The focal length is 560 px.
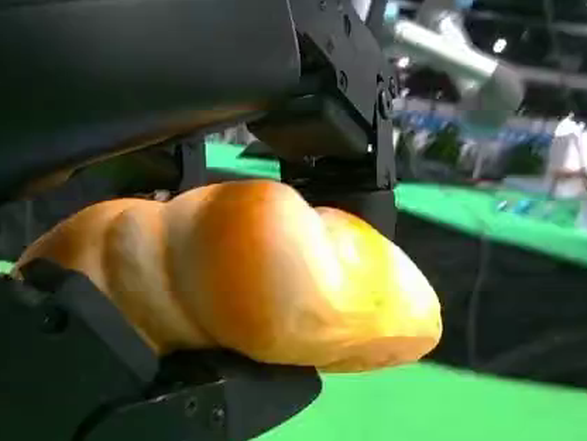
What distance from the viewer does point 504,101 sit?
146.8 centimetres

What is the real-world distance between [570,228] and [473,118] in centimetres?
77.1

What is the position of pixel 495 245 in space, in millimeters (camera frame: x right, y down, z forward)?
(308, 38, 835)

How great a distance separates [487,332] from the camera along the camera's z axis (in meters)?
0.83

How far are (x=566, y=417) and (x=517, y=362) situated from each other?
0.49m

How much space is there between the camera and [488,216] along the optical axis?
0.85 meters

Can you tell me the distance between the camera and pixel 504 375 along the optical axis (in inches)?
32.53

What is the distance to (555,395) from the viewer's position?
0.41m

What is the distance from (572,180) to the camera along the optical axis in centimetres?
117.2

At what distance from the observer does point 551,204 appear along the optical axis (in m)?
1.09

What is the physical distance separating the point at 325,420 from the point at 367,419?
2.8 cm

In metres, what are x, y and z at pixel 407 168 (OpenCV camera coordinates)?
(0.234, -0.106, 1.149)

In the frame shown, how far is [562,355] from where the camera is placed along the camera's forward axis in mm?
812

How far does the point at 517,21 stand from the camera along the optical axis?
4.85 m

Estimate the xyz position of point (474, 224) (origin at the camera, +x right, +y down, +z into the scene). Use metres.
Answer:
(0.277, 0.006, 0.842)

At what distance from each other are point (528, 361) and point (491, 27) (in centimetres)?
470.0
